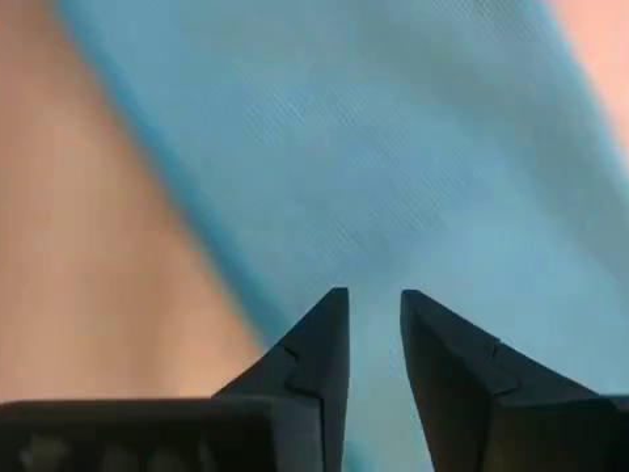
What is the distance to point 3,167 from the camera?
13.4 cm

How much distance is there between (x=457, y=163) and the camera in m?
0.151

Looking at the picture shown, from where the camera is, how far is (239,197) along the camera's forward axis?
5.56 inches

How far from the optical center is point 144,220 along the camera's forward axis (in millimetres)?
138

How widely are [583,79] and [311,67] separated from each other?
0.353 ft

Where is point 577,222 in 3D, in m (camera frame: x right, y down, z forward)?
(0.101, -0.005, 0.156)

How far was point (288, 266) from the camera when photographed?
0.468 feet

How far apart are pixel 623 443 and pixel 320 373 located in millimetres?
39

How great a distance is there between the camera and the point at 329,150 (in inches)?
5.71

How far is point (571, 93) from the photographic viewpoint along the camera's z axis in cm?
15.8

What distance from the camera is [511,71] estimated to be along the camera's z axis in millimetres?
155

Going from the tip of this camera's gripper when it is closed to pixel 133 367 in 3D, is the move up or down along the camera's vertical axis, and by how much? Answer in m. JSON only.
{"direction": "down", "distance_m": 0.023}

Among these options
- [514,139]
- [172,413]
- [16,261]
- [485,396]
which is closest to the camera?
[172,413]

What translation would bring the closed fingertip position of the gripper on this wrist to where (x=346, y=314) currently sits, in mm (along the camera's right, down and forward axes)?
(-12, -1, -14)

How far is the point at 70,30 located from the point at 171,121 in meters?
0.040

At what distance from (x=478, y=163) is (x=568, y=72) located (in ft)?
0.176

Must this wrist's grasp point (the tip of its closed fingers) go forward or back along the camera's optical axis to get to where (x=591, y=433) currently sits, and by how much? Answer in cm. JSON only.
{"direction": "back", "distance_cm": 6.9}

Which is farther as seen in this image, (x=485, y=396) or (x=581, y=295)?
(x=581, y=295)

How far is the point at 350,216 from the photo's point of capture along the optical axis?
14.5 cm

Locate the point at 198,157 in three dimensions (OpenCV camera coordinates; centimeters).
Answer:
(-3.7, -2.5, 14.0)

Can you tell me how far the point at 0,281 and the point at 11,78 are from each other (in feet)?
0.200

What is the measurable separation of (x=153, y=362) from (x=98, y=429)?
11.0 cm

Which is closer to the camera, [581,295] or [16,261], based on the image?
[16,261]

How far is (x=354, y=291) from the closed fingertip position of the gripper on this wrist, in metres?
0.037

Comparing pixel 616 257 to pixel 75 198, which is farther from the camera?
pixel 616 257

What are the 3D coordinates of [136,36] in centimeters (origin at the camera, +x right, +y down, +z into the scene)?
(-5.6, -6.3, 13.8)

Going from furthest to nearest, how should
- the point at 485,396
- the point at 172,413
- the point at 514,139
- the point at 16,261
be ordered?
the point at 514,139 > the point at 16,261 > the point at 485,396 > the point at 172,413
